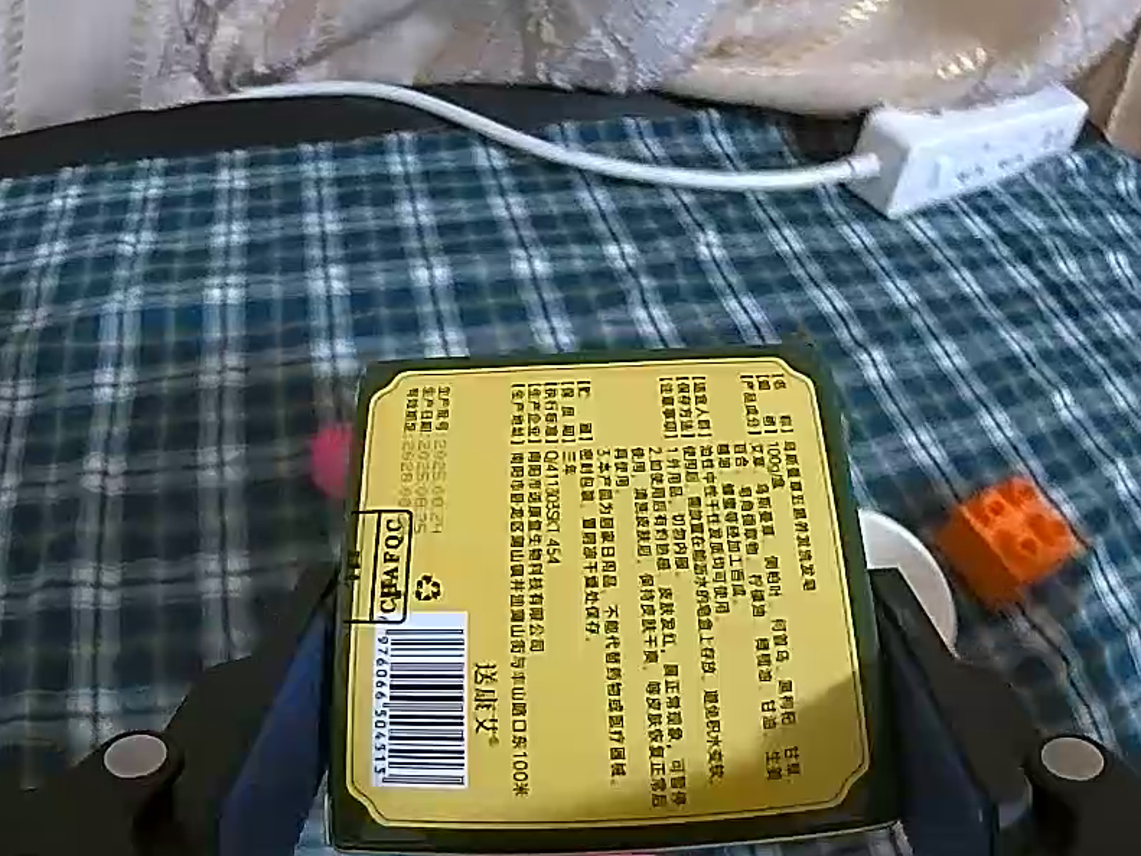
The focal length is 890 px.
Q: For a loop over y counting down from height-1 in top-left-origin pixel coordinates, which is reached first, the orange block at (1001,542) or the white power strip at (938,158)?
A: The orange block.
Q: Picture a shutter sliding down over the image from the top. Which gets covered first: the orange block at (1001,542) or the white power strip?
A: The white power strip.
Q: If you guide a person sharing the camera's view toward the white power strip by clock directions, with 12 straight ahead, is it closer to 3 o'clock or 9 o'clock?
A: 3 o'clock.
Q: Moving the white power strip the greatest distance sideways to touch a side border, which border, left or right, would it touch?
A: Left.
